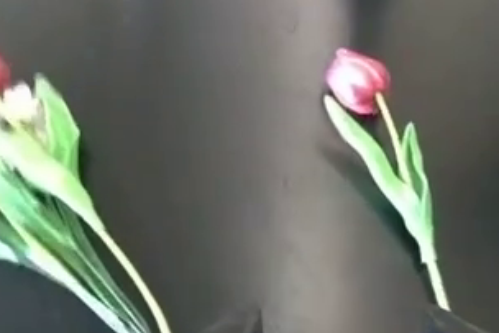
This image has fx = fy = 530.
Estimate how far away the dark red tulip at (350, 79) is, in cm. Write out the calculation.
True size ≈ 3.8 cm
Edge pixels: (329, 69), (379, 93)
Size in pixels = √((379 - 329)² + (93 - 69)²) = 55 px
Distance from the camera = focal length · true size / size in pixels = 530 · 3.8 / 55 = 36.6 cm
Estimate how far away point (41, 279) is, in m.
0.308
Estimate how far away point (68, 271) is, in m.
0.296
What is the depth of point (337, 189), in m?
0.346
